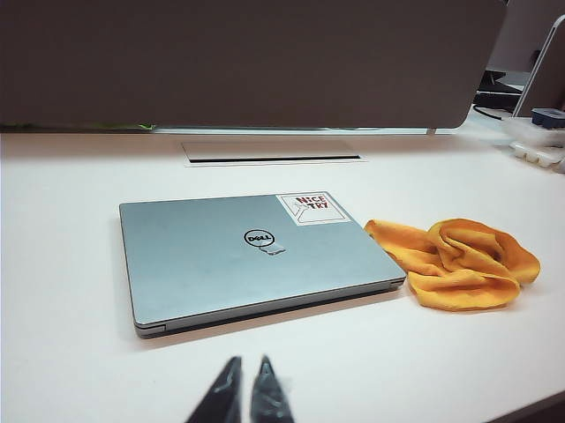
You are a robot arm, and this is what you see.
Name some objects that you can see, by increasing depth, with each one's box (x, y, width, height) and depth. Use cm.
silver Dell laptop: [120, 192, 285, 146]; 46.0 cm
orange cloth: [365, 219, 175, 92]; 54.8 cm
clear plastic egg carton: [501, 117, 64, 56]; 100.8 cm

